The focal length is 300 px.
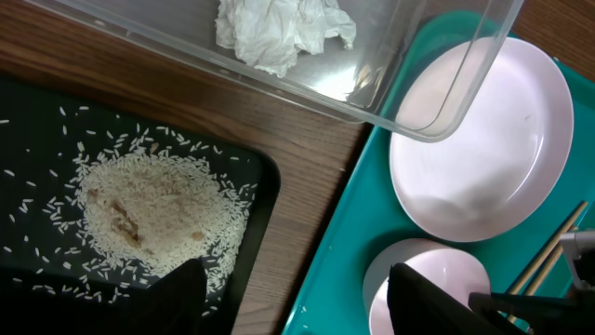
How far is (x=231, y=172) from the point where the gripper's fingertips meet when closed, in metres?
0.172

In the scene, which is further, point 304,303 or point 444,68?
point 304,303

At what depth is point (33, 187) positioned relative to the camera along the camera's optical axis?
22.9 cm

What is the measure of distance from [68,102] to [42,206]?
84 mm

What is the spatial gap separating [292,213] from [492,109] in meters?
0.214

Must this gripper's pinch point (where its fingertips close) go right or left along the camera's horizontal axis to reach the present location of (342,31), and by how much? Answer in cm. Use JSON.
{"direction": "right", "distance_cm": 3.4}

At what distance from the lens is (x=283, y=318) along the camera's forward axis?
11.95 inches

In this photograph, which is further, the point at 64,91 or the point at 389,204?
the point at 389,204

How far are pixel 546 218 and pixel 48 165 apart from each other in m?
0.479

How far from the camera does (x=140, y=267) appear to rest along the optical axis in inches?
10.19

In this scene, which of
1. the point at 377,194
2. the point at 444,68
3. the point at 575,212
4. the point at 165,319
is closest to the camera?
the point at 165,319

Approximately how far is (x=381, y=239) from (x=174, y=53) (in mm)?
246

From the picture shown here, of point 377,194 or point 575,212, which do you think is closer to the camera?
point 377,194

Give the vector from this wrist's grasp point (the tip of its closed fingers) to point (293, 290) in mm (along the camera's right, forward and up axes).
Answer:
(-4, 203, -87)

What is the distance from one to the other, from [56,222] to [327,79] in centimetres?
24.7

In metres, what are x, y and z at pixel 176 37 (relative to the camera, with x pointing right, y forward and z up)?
(-0.090, 0.220, 0.096)

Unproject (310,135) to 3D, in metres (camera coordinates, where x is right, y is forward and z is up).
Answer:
(0.010, 0.264, 0.029)

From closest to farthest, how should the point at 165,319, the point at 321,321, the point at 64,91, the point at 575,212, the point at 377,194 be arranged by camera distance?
the point at 165,319, the point at 64,91, the point at 377,194, the point at 321,321, the point at 575,212

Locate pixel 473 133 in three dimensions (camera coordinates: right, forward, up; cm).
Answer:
(16.8, 28.7, 3.3)

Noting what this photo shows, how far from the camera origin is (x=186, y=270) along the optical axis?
0.273 feet

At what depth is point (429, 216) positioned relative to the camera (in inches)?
11.68

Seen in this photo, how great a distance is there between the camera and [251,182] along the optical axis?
26.1cm

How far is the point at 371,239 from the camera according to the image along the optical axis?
29.6cm

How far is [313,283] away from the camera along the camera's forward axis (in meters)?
0.297

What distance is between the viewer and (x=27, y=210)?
232 mm

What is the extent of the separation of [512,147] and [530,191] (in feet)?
0.165

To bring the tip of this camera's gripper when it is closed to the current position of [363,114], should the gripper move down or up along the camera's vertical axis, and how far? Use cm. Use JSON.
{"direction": "up", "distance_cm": 6.2}
